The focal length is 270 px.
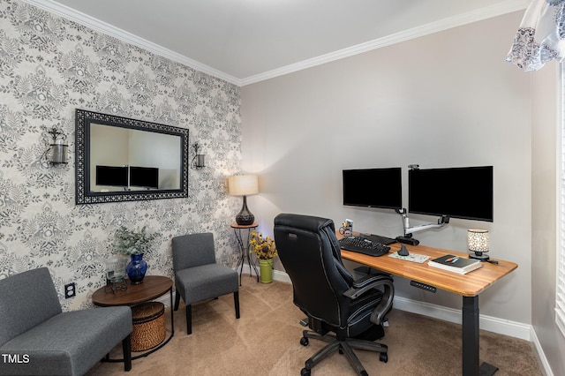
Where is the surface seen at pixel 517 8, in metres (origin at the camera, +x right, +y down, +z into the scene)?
(1.87, -1.43, 2.17)

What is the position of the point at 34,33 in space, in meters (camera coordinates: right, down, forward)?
(-1.86, -1.16, 2.06)

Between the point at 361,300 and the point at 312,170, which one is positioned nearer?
the point at 361,300

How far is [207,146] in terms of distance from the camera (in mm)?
3434

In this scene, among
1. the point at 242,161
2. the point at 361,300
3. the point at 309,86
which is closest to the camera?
the point at 361,300

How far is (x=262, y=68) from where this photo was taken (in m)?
3.51

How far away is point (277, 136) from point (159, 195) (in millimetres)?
1632

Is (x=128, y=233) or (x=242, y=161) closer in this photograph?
(x=128, y=233)

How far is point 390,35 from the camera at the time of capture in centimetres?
271

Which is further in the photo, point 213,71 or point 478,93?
point 213,71

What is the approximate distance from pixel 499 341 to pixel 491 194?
126cm

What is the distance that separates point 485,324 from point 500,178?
1264 mm

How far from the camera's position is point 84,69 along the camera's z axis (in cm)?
233

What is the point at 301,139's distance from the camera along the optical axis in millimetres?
3420

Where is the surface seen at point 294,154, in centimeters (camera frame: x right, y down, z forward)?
(15, -43, 349)

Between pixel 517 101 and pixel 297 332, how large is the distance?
2647 millimetres

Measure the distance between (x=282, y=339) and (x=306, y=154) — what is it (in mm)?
2030

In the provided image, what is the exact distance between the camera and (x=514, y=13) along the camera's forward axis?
219 cm

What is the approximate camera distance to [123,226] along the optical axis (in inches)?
101

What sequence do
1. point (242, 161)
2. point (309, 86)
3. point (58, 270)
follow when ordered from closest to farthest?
point (58, 270) < point (309, 86) < point (242, 161)

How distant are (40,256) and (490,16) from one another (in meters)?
4.05

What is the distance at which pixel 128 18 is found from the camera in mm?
2371

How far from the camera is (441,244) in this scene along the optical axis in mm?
2520
